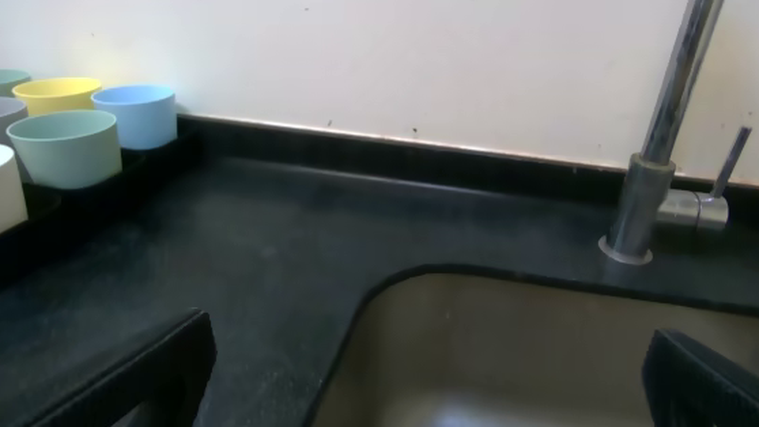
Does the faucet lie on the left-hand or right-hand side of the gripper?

right

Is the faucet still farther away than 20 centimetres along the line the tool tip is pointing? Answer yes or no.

yes

